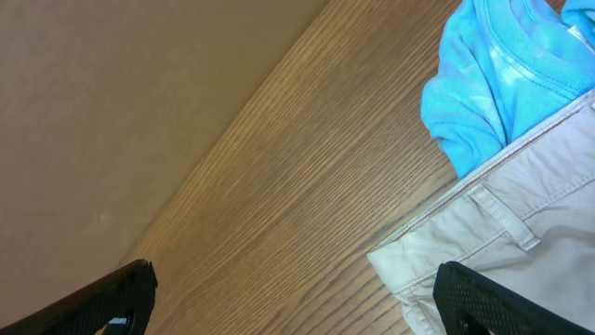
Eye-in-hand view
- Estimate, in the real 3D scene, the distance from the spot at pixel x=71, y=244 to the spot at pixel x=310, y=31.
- Just about 49.9 cm.
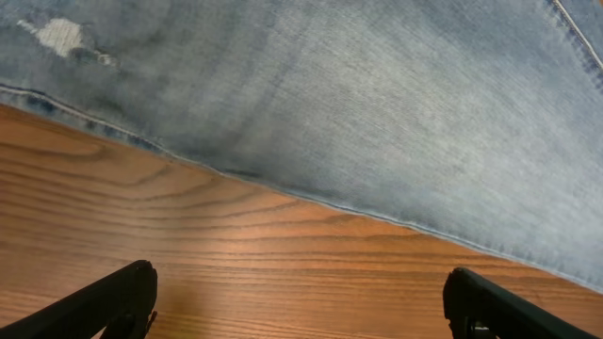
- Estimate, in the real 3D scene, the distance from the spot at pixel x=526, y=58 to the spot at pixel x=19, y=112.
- Just about 34.1 cm.
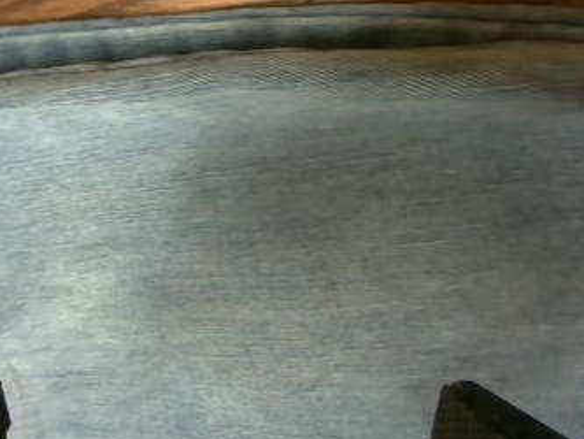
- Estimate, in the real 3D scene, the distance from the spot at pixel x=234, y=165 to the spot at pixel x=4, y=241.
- Just about 9.3 cm.
